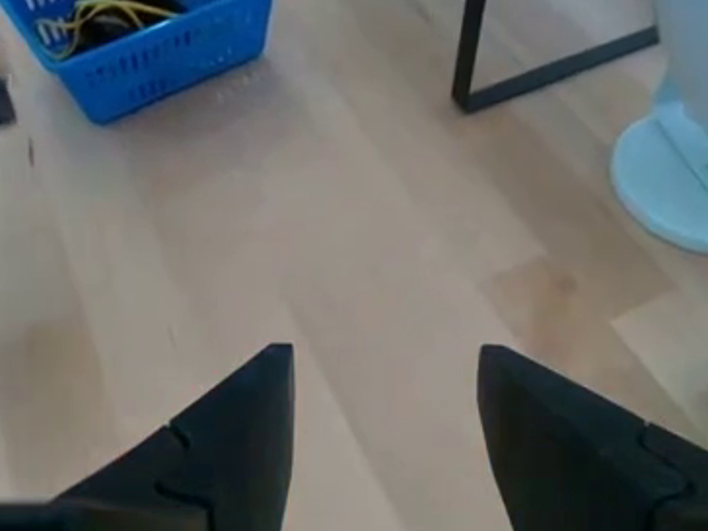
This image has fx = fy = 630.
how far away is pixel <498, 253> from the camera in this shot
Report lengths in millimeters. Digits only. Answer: 342
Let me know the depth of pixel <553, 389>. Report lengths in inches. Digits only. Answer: 3
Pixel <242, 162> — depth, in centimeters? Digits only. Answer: 38
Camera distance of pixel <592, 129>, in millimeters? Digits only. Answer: 398
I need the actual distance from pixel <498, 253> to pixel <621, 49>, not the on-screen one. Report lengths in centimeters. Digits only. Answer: 21
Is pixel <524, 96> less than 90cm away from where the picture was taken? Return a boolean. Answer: True
